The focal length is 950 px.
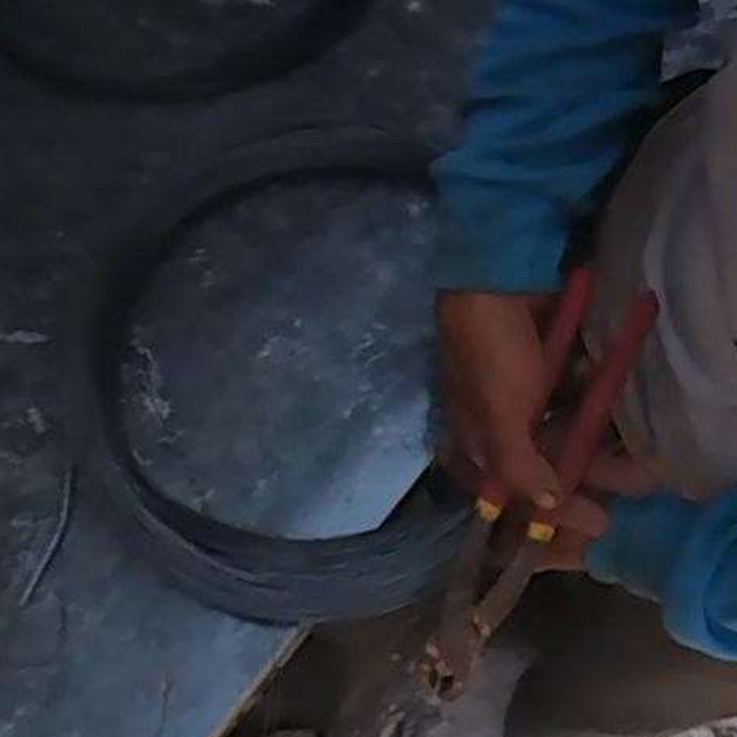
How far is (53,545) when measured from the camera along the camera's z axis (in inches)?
21.29

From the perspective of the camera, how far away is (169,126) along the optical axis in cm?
63.5

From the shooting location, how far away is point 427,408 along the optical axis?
1.826 feet

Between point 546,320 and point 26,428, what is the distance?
1.007ft

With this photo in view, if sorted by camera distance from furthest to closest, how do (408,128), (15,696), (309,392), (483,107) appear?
(408,128) > (309,392) > (15,696) > (483,107)

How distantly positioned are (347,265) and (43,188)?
20.2 cm

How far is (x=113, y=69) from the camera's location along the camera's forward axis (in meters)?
0.657

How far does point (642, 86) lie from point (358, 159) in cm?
23.6

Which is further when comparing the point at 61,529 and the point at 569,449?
the point at 61,529

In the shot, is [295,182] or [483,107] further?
[295,182]

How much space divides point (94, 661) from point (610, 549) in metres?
0.273

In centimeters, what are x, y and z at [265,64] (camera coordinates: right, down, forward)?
(-7.1, -21.1, 65.2)

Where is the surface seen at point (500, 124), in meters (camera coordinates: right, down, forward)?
(0.059, -0.110, 0.418)

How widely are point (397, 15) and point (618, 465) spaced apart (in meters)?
0.380

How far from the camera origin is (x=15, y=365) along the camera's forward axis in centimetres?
57.8

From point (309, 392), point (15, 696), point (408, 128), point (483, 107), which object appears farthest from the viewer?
point (408, 128)

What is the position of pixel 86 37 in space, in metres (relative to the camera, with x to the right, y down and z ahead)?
(-0.196, -0.233, 0.669)

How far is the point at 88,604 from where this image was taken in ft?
1.731

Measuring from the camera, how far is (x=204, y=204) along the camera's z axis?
1.987ft

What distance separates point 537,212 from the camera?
42.9 centimetres

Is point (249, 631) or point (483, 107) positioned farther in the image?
point (249, 631)

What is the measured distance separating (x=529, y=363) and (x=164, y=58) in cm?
37.0

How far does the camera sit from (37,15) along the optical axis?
2.201 ft
